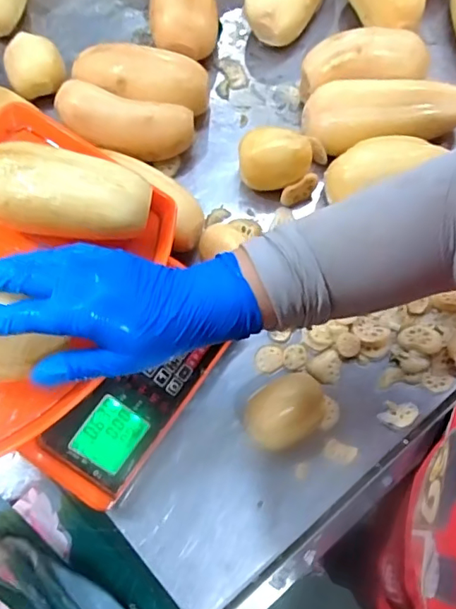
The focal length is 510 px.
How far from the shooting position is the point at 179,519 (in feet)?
1.64

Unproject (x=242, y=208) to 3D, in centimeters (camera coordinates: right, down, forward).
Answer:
(1.8, -10.5, 61.1)

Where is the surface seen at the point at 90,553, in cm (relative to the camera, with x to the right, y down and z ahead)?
(-13.0, 23.7, 45.9)

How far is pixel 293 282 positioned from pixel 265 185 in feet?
0.86

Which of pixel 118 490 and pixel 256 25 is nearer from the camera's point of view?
pixel 118 490

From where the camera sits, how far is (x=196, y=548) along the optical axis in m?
0.49

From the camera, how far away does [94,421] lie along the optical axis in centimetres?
46.3

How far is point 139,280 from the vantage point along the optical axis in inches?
14.12

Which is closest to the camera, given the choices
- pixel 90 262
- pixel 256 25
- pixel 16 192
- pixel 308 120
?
pixel 90 262

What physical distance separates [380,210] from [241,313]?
11.7 centimetres

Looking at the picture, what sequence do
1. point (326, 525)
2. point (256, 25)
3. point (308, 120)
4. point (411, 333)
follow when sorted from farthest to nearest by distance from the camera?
point (256, 25) > point (308, 120) > point (411, 333) > point (326, 525)

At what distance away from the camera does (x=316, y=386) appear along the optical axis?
0.48m

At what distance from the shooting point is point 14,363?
370 mm

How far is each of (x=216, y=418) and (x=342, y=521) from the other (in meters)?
0.17

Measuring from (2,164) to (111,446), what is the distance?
0.25 m

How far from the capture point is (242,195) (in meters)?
0.61

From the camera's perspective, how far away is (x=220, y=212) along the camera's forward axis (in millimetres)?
602

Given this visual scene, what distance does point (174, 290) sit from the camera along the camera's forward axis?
1.179 ft

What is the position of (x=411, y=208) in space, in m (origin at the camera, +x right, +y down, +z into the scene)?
(0.124, -0.062, 0.353)

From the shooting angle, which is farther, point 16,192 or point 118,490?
point 118,490

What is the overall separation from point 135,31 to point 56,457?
21.07 inches

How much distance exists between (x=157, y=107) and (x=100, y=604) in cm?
49.5
